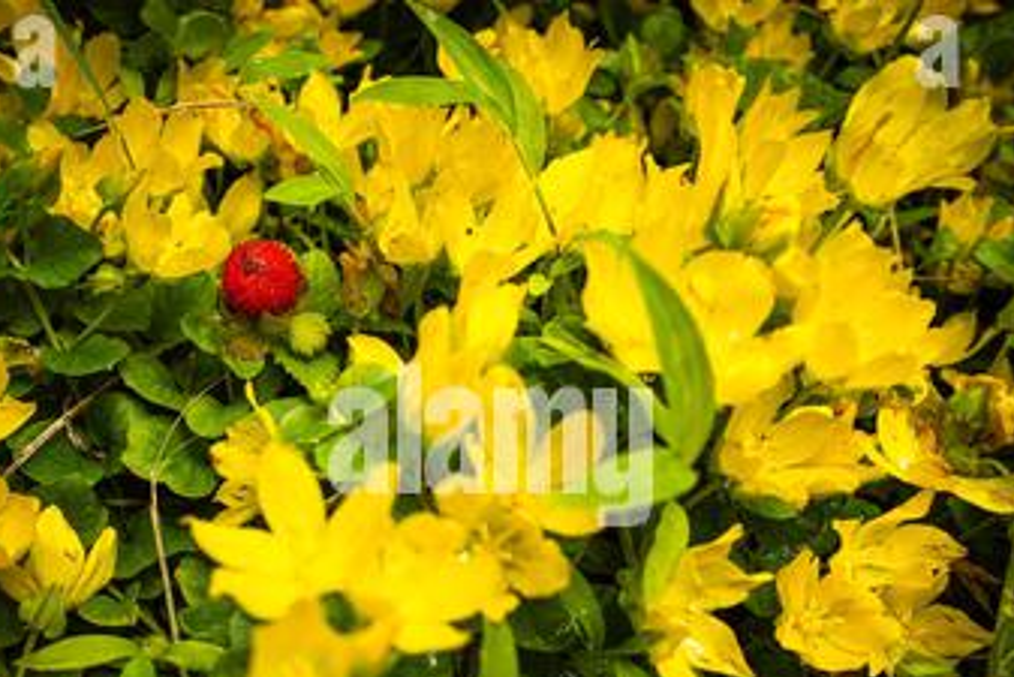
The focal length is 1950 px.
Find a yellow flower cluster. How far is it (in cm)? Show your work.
Position in the image: (877, 597)
Edges: (777, 630), (964, 552)
Size in the image = √((964 - 777)² + (630 - 552)²) = 203 px
Real size ≈ 2.9 cm
Depth = focal length · real size / size in the image = 1950 · 2.9 / 203 = 27.9 cm
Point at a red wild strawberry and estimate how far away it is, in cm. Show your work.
Position in the image: (260, 278)
Edges: (224, 278), (302, 278)
Size in the image = 302 - 224 = 78 px
Real size ≈ 1.1 cm
Depth = focal length · real size / size in the image = 1950 · 1.1 / 78 = 27.5 cm
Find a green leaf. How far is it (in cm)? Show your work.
Position in the image: (678, 365)
Edges: (630, 248), (696, 458)
Size in the image = √((696 - 630)² + (458 - 248)²) = 220 px
Real size ≈ 2.7 cm
Depth = focal length · real size / size in the image = 1950 · 2.7 / 220 = 23.9 cm
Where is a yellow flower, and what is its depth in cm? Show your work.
Position in the image: (350, 558)
Edges: (194, 522), (494, 597)
Size in the image = √((494 - 194)² + (597 - 522)²) = 309 px
Real size ≈ 3.7 cm
Depth = focal length · real size / size in the image = 1950 · 3.7 / 309 = 23.3 cm
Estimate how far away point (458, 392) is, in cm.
24.7
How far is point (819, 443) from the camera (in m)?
0.265
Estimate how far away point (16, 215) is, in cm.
28.0
